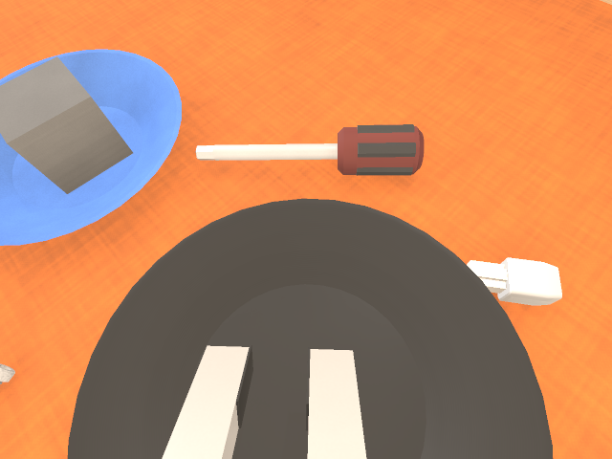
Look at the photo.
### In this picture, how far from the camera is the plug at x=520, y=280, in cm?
15.4

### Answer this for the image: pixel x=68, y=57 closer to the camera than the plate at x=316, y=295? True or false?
False.

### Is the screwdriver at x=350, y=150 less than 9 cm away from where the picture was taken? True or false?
False.

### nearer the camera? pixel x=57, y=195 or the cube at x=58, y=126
cube at x=58, y=126

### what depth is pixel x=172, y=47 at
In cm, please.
26.6

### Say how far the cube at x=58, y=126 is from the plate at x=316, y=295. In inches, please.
5.9

